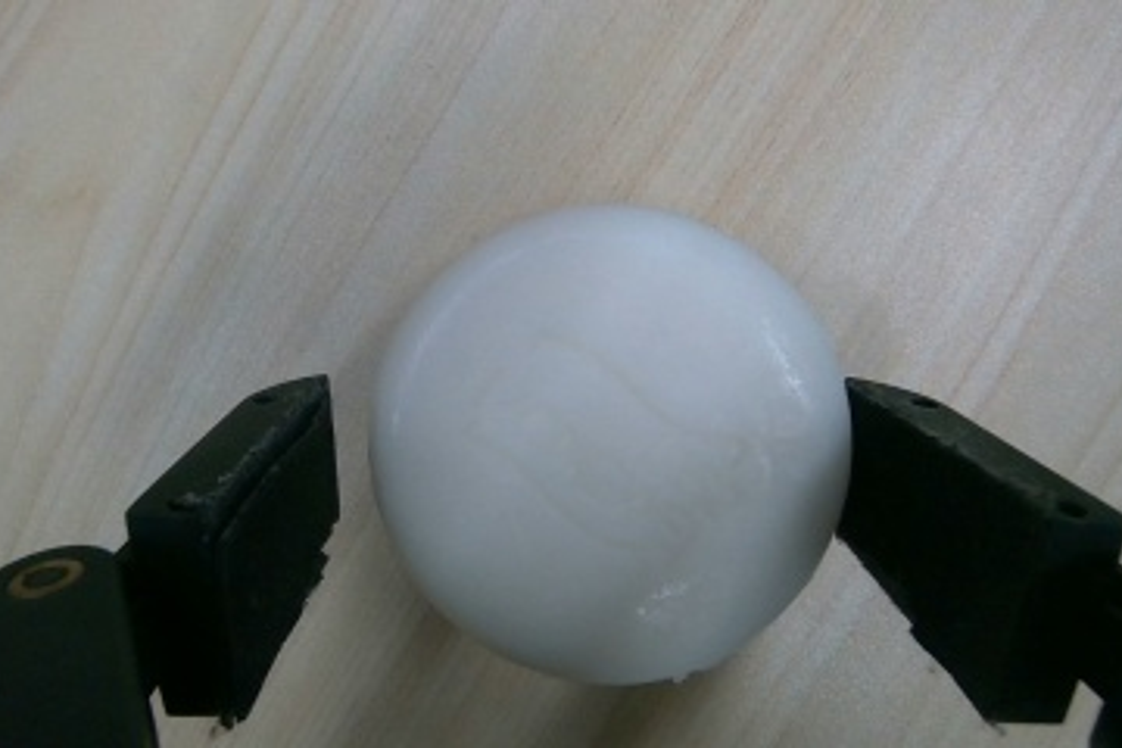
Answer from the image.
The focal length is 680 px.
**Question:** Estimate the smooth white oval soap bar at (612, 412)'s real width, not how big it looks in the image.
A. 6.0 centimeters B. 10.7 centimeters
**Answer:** A

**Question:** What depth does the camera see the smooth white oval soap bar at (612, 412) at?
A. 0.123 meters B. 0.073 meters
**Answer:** B

